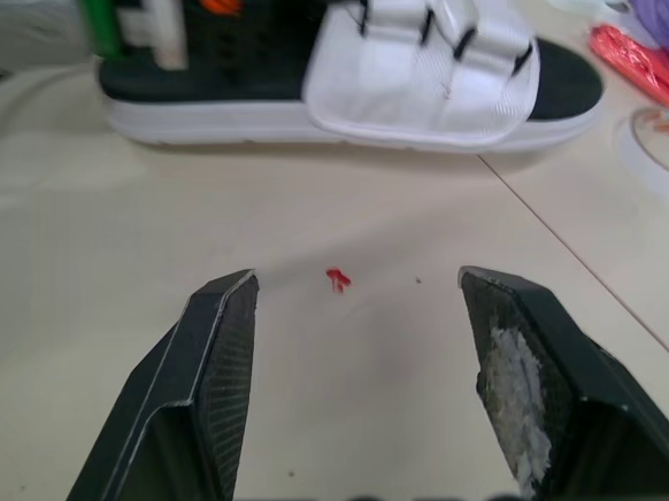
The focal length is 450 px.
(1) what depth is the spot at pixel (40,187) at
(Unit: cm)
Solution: around 22.4 cm
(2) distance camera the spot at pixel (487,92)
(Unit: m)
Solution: around 0.210 m
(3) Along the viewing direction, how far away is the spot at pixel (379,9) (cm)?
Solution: around 18.5 cm
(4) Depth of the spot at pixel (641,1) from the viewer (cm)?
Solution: around 39.1 cm
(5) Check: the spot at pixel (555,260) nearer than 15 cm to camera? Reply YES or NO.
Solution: NO
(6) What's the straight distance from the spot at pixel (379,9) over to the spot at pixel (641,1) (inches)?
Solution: around 13.5 in
